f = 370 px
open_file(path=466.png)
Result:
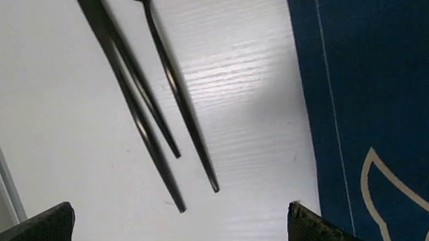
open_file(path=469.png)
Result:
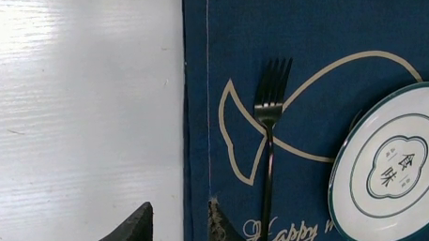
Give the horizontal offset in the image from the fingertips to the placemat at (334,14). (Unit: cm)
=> 11.9 cm to the right
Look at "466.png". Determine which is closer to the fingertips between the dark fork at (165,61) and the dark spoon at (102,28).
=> the dark fork
